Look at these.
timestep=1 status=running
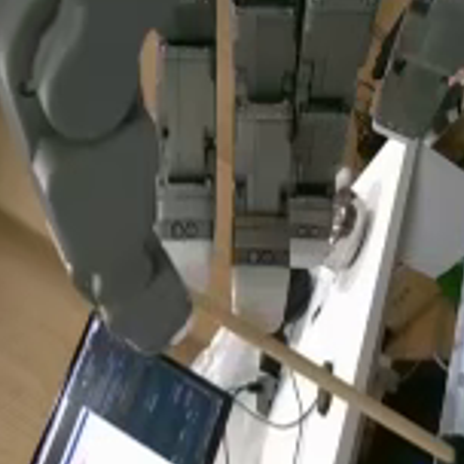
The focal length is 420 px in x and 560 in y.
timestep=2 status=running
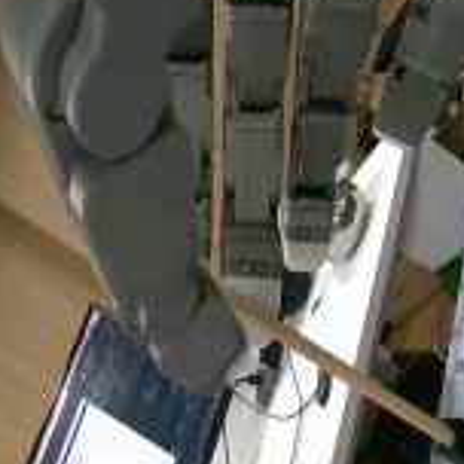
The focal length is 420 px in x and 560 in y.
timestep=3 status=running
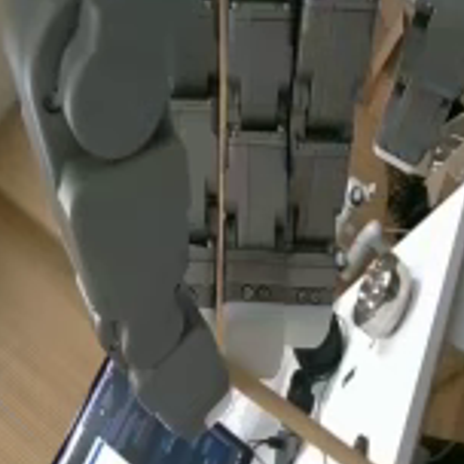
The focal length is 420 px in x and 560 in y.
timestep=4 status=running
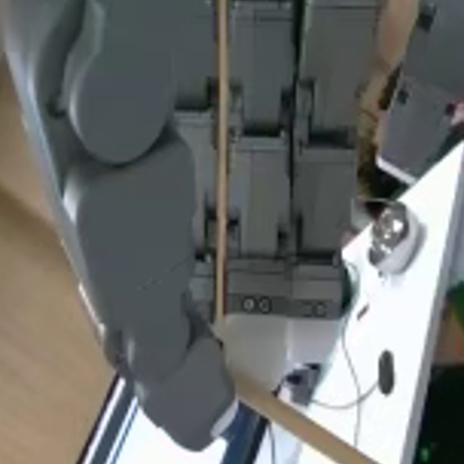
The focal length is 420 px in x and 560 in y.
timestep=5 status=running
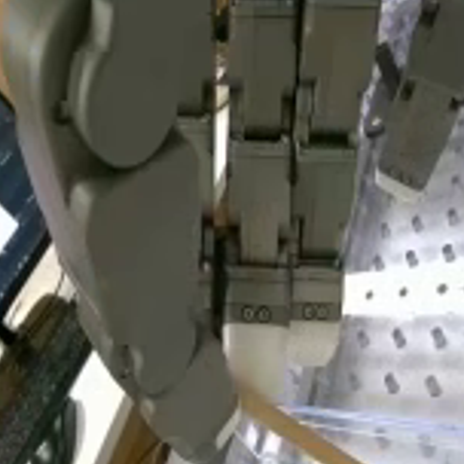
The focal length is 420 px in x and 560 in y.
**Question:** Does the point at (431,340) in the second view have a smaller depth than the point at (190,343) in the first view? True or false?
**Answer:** True.

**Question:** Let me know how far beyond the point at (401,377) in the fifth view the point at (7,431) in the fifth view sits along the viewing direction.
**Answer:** Approximately 1.4 feet.

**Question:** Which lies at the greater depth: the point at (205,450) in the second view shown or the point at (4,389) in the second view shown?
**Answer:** The point at (4,389) in the second view shown.

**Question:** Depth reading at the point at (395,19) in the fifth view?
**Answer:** Approximately 1.6 feet.

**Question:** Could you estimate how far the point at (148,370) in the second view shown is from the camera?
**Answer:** Approximately 2.8 feet.

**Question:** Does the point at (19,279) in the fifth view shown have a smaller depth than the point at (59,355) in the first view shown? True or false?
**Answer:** True.

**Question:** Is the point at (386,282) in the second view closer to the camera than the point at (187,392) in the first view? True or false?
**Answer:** True.

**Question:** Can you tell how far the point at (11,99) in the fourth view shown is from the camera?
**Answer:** Approximately 8.6 feet.

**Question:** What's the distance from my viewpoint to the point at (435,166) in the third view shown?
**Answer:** Approximately 7.8 feet.

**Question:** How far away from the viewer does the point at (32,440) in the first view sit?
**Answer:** Approximately 7.6 feet.

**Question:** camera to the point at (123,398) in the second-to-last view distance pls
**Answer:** Approximately 2.9 feet.

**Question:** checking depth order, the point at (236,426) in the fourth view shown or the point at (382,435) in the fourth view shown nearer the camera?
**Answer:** The point at (382,435) in the fourth view shown.

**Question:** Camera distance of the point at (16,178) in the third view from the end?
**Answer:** Approximately 8.4 feet.

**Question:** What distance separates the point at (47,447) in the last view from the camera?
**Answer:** Approximately 1.8 feet.

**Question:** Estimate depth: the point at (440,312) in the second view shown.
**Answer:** Approximately 5.6 feet.

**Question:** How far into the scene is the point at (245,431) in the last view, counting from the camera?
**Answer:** Approximately 0.9 feet.

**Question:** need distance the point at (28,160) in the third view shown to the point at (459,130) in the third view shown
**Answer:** Approximately 8.2 feet.

